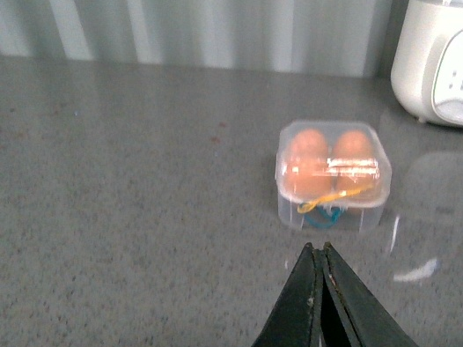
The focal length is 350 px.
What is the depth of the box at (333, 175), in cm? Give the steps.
Physical size: about 10.0 cm
Opposite edges: (275, 173), (390, 178)
Size in the image = sqrt((390 - 275)^2 + (178 - 173)^2) = 115 px
Depth = focal length * physical size / size in the image = 350 * 10.0 / 115 = 30.4 cm
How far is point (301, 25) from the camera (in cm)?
70.3
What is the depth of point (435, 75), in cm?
47.2
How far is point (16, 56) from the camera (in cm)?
74.5
